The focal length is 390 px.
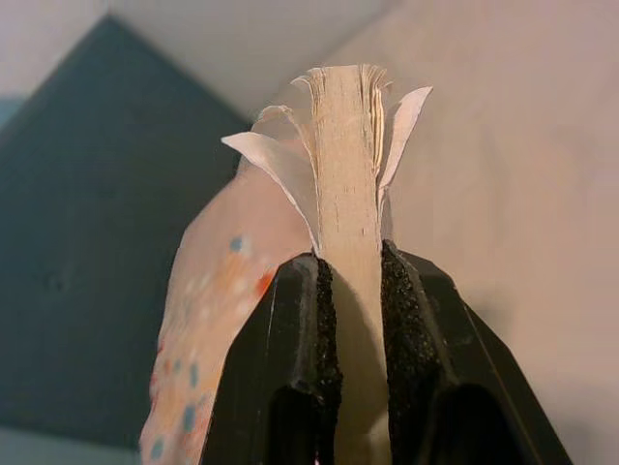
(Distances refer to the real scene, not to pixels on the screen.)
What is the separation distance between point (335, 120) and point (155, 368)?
533mm

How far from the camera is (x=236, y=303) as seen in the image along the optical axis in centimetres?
48.5

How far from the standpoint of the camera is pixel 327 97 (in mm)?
128

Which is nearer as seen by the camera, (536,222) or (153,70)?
(536,222)

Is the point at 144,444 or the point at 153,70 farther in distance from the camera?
the point at 153,70

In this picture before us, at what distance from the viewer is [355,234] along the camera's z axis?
106mm

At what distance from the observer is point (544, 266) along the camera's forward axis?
37.2cm

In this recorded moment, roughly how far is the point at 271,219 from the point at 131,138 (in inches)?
19.69

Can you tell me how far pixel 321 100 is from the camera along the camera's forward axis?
128 mm

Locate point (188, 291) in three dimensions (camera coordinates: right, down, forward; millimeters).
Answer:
(-177, 89, 570)

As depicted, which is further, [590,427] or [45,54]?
[45,54]

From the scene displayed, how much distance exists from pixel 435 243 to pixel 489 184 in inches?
3.62

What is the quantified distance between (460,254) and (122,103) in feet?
2.60

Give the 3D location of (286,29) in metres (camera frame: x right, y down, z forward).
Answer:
(-0.055, -0.459, 0.908)

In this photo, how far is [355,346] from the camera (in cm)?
8.8

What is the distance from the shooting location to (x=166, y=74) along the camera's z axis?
960 millimetres

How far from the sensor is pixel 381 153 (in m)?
0.12
